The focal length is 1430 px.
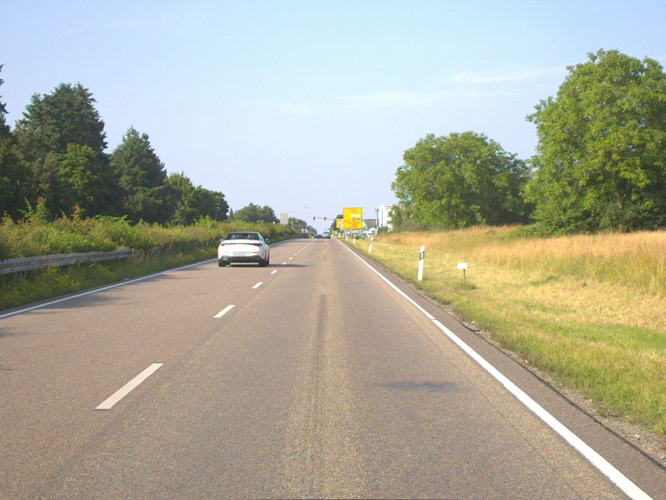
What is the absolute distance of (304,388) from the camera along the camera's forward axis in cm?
1369

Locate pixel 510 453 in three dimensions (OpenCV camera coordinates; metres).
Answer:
(1.23, 1.39, 9.84)

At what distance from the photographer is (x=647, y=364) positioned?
52.8 feet

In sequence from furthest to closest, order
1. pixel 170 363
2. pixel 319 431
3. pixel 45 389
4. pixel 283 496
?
pixel 170 363
pixel 45 389
pixel 319 431
pixel 283 496

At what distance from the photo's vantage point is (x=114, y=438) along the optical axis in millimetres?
10238

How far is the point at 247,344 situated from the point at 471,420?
748 cm

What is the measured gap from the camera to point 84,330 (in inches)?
823

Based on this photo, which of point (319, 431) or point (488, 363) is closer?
point (319, 431)

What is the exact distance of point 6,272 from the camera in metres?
28.4

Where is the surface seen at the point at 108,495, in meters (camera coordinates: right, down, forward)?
(-1.28, 1.40, 8.19)

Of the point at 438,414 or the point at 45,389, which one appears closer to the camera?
the point at 438,414

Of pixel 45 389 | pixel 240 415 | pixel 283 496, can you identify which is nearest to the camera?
pixel 283 496

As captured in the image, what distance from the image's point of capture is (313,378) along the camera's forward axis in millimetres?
14689

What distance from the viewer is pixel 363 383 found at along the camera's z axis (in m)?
14.2

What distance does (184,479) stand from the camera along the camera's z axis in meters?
8.74

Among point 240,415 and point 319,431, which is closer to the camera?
point 319,431

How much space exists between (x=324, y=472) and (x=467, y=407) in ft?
11.6

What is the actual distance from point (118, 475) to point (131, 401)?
3.72 metres

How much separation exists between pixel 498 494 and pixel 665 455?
8.23 ft

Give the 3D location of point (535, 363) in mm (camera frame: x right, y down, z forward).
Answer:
(2434, 1351, 17119)

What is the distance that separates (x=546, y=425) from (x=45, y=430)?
12.8ft

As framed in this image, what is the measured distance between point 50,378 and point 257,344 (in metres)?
4.73

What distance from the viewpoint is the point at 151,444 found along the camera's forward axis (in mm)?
10087
